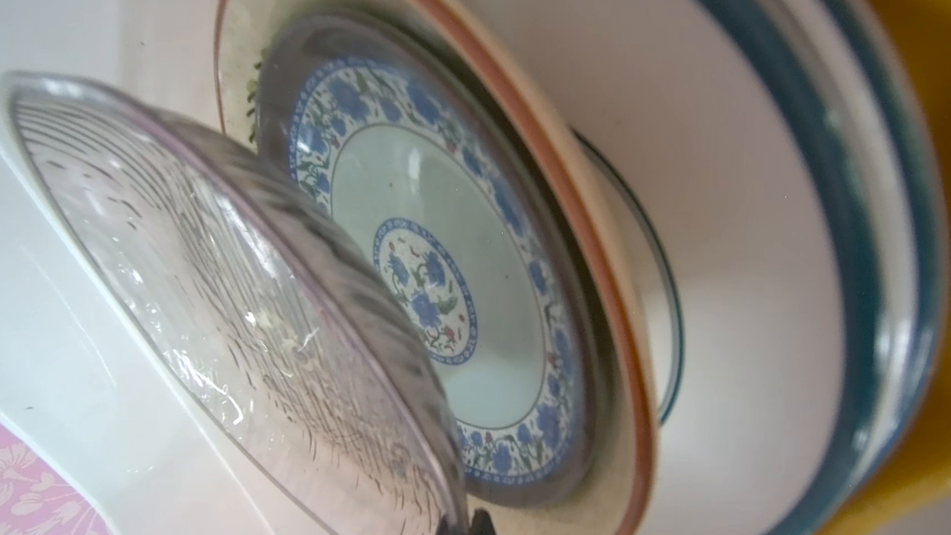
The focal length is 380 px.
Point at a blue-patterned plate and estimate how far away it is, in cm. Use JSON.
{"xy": [375, 128], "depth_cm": 10.6}
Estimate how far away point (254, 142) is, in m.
0.136
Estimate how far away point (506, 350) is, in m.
0.113
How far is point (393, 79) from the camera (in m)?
0.083
